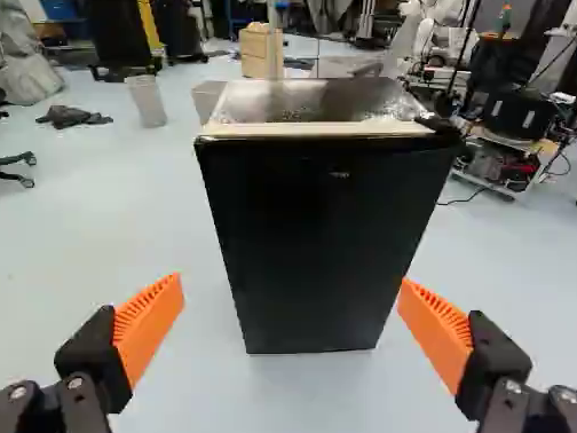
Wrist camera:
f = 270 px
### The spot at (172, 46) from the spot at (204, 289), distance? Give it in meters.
4.95 metres

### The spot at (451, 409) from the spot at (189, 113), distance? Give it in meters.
3.10 metres

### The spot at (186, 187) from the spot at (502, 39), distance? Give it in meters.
2.64 metres

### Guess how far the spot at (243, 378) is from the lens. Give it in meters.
0.92 metres

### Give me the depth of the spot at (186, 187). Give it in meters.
1.84 metres

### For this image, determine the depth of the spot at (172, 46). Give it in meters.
4.66 metres

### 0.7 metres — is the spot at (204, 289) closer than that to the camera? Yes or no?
No

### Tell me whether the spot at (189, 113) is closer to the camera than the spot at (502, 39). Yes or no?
No

